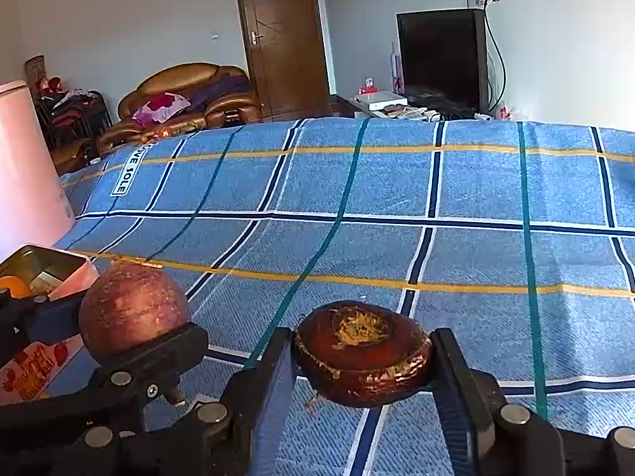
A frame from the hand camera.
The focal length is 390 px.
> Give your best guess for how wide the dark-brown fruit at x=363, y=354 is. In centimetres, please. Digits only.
3.8
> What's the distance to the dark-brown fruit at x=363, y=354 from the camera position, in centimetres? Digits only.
10.4
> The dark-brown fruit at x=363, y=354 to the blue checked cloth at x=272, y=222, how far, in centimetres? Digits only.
25.5
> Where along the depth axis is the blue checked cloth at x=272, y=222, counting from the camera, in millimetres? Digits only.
342
